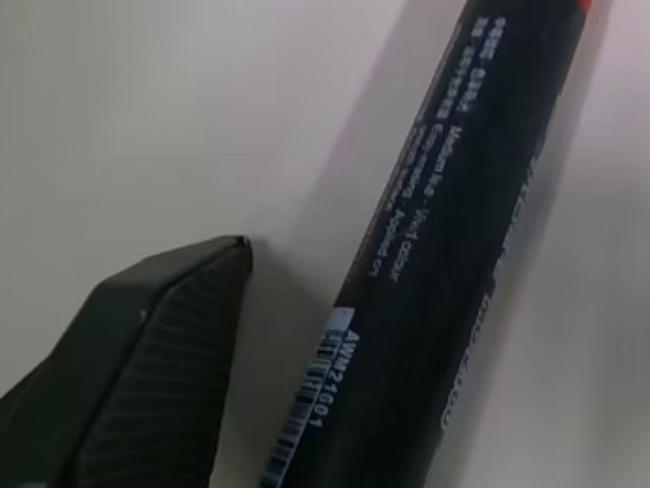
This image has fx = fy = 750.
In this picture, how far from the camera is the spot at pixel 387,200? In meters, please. 0.096 m
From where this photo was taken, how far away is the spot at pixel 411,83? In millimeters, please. 117 mm
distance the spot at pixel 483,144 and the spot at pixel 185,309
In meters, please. 0.042 m
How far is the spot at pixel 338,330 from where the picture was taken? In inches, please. 3.5 in
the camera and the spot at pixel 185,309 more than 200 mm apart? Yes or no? no
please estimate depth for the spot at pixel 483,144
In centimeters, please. 9.3 cm
